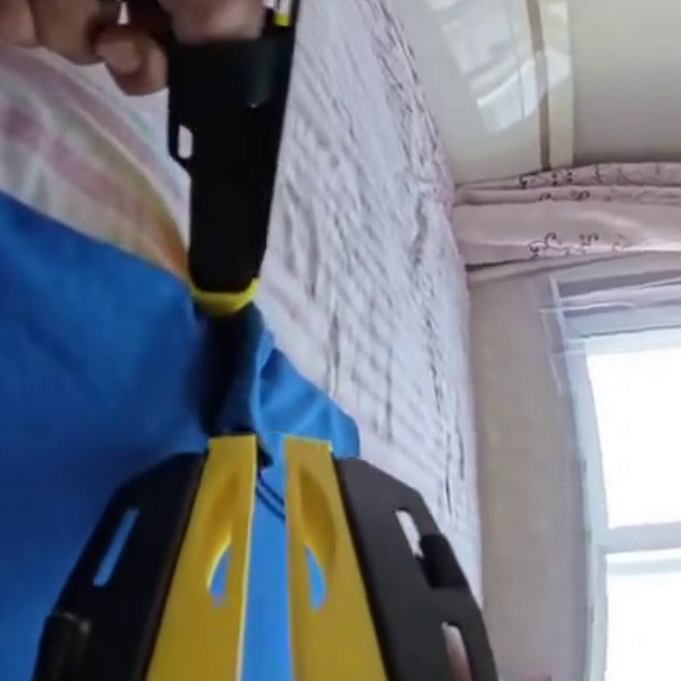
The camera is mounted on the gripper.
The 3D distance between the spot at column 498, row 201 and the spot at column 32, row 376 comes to 2.4 m.
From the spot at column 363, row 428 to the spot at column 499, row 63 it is 1.8 m.
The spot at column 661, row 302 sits 2.2 m from the camera.
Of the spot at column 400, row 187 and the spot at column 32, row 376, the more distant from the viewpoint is the spot at column 400, row 187.
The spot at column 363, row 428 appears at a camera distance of 0.5 m.
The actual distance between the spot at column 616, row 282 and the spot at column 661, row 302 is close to 0.3 m.
